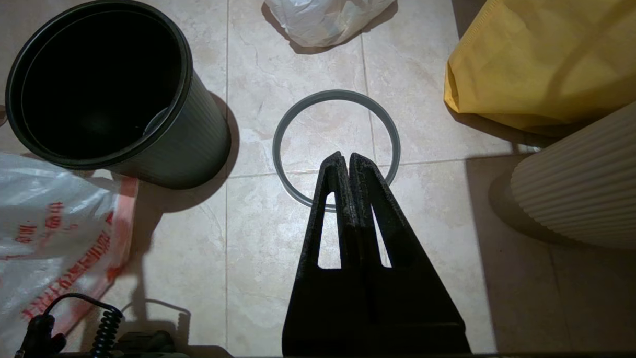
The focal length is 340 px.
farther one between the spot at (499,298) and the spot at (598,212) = The spot at (499,298).
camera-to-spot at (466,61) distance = 60.8 cm.
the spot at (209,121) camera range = 57.1 cm.
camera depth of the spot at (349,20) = 68.7 cm.
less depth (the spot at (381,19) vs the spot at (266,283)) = The spot at (266,283).
